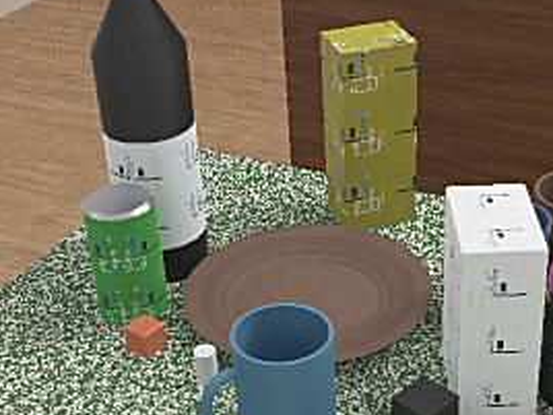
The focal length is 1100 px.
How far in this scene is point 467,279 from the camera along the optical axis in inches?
32.01

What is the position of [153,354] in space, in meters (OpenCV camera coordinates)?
(-0.111, 0.132, 0.990)

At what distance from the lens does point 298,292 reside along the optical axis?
1059mm

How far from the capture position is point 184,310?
1.019 metres

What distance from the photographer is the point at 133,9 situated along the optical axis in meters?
0.977

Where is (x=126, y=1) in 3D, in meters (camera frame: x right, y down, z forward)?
(-0.131, -0.181, 0.976)

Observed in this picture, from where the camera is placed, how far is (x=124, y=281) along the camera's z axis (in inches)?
39.46

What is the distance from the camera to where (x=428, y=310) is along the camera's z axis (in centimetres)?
102.6

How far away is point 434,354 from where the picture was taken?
3.176 ft

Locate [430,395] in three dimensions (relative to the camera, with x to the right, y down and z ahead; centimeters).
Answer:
(12.1, 14.8, 86.1)

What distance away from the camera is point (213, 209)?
3.994 feet

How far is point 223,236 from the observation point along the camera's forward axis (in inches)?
45.91
